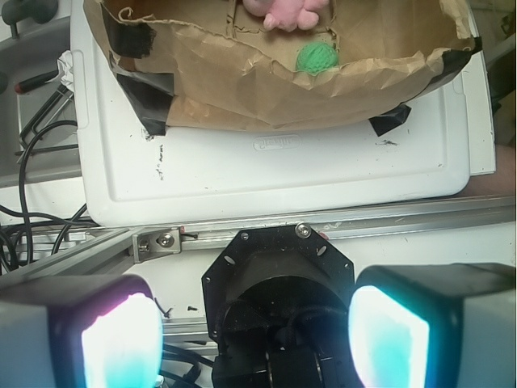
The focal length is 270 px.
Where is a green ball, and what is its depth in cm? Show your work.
Pixel: (316, 59)
Edge pixels: (296, 67), (334, 49)
Span in pixels = √((334 - 296)² + (67 - 49)²) = 42 px
Physical span ≈ 3.8 cm
Depth = focal length · physical span / span in pixels = 270 · 3.8 / 42 = 24.4 cm
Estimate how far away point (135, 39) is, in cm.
14.3
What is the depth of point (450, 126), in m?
0.28
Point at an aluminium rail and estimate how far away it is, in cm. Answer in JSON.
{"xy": [388, 219], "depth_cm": 27.8}
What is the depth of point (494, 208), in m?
0.28
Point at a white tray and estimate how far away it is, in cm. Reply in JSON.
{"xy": [283, 174], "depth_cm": 28.0}
